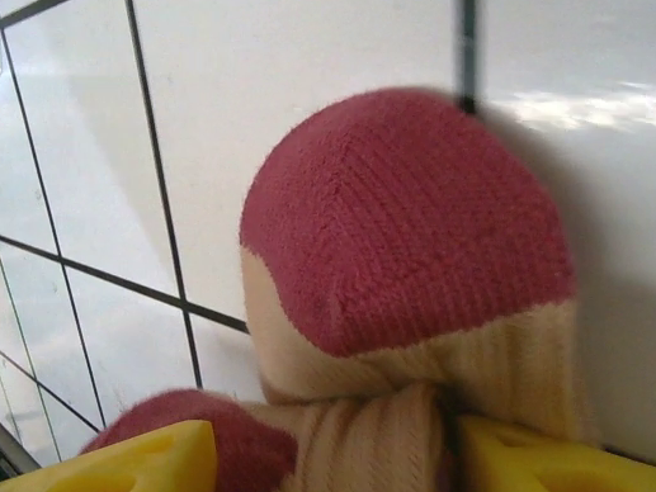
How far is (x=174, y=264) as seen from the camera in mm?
162

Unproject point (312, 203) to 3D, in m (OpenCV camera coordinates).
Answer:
(-0.003, -0.007, 0.087)

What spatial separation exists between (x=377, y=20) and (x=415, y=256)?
0.045 metres

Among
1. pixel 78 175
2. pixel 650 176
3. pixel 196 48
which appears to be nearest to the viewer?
pixel 650 176

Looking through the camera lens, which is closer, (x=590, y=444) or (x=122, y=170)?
(x=590, y=444)

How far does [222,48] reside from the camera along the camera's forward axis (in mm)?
120

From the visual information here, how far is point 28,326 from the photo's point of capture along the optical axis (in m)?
0.296

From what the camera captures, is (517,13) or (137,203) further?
(137,203)

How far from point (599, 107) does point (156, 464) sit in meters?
0.082

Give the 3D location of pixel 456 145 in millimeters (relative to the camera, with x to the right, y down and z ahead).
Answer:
(20, -16, 78)

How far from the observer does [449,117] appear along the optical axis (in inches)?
3.15

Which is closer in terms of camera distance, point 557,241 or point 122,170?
point 557,241

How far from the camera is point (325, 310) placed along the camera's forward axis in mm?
87

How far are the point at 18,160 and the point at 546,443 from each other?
0.245m

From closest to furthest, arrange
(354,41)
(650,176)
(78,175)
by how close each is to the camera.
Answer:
(650,176) < (354,41) < (78,175)

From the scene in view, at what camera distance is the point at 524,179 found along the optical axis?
0.074 m

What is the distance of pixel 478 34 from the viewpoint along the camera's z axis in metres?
0.081

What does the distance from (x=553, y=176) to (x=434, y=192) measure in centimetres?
1.9

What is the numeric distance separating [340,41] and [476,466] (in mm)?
80

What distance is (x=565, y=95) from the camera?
7.5 cm

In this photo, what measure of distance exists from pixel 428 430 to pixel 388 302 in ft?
0.076

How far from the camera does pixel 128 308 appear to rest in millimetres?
196

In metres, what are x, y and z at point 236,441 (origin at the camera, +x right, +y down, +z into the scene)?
(-0.018, 0.038, 0.095)
